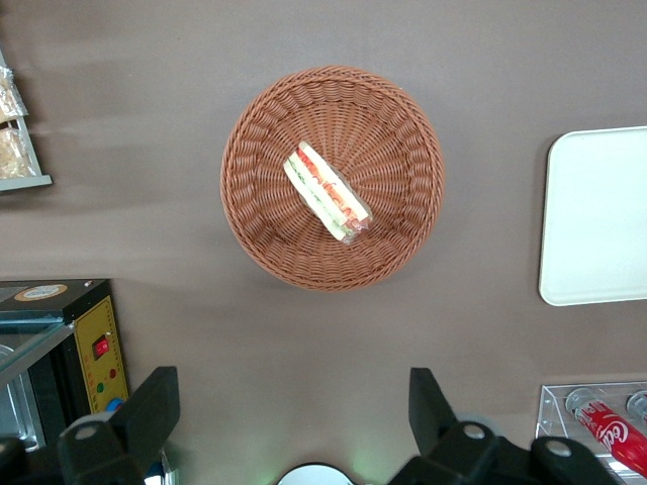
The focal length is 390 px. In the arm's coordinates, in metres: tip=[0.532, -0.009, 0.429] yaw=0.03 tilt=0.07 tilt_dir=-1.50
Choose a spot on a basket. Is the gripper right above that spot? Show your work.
Basket: at (362, 123)
Where the gripper would land: (314, 217)
Gap right in the picture ≈ 0.067 m
Gap up in the picture ≈ 0.128 m
Picture right, in the arm's axes = (cos(yaw), sin(yaw)) = (cos(0.03), sin(0.03)) = (1.000, 0.030)
Picture up, in the arm's axes = (-sin(yaw), cos(yaw)) = (-0.030, 1.000)
Move = gap right * picture right + gap up * picture up = 0.067 * (1.000, 0.030) + 0.128 * (-0.030, 1.000) = (0.063, 0.130) m
New position = tip + move = (0.532, -0.009) + (0.063, 0.130) = (0.595, 0.121) m
Distance to move = sqrt(0.063^2 + 0.130^2) = 0.144 m
Lined up (within 0.02 m)? 0.144 >= 0.02, so no
